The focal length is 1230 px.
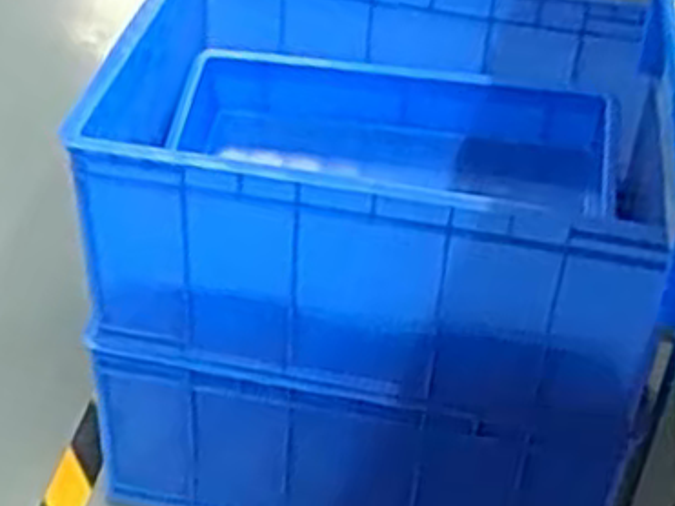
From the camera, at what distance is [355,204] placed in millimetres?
984

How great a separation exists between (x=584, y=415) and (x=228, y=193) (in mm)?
358

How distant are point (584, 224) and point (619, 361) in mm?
135

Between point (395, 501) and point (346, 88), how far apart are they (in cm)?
41.1

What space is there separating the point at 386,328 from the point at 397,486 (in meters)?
0.18

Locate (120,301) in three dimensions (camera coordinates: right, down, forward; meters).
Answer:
(-0.194, 0.043, 1.111)

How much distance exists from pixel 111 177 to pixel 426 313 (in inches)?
11.22

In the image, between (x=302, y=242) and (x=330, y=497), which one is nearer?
(x=302, y=242)

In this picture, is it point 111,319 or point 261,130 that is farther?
point 261,130

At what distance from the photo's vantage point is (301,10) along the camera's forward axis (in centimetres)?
127.6

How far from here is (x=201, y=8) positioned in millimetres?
1283

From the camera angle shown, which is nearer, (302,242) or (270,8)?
(302,242)

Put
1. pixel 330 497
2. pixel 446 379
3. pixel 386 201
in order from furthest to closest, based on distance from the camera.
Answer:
pixel 330 497, pixel 446 379, pixel 386 201

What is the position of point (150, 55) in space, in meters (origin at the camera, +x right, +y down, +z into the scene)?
(-0.190, -0.201, 1.263)

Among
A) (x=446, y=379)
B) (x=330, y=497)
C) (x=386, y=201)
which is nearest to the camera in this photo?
(x=386, y=201)

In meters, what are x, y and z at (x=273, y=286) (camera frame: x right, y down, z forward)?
(-0.055, 0.029, 1.061)

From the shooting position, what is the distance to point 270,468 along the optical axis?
118.0 cm

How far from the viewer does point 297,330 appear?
3.551ft

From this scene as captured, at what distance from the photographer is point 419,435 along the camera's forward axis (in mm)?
1117

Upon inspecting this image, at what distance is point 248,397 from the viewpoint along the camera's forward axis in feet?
3.73

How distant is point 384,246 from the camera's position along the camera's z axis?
39.45 inches

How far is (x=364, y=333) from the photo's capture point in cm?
106.8

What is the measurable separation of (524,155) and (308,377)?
32.7 cm
